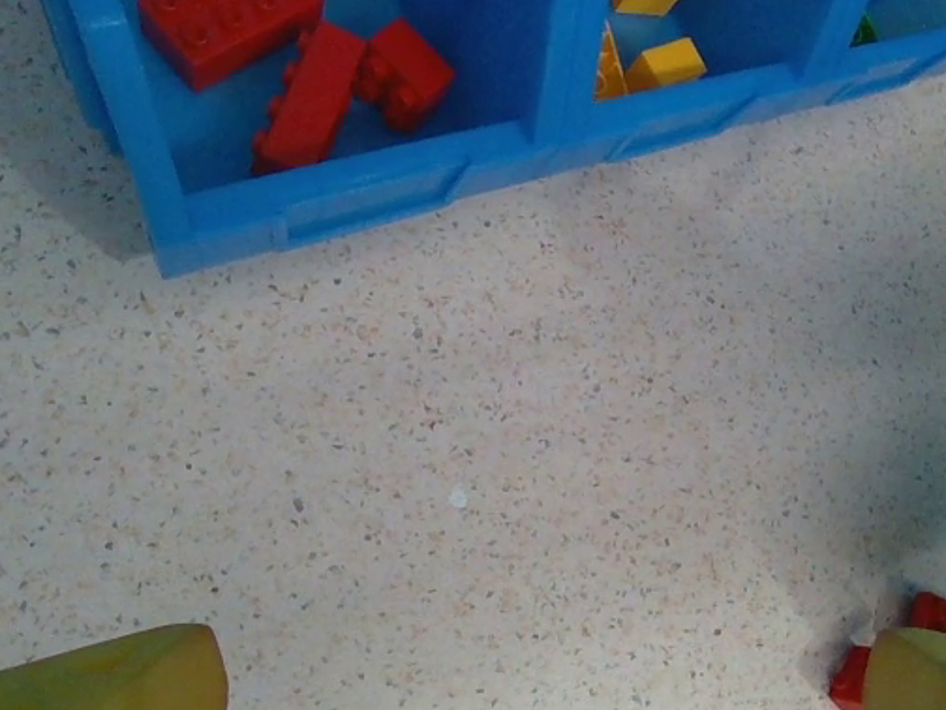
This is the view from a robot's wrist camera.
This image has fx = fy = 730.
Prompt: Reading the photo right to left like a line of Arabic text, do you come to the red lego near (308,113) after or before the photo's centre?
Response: after

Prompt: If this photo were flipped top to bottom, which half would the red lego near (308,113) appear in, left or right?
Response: left

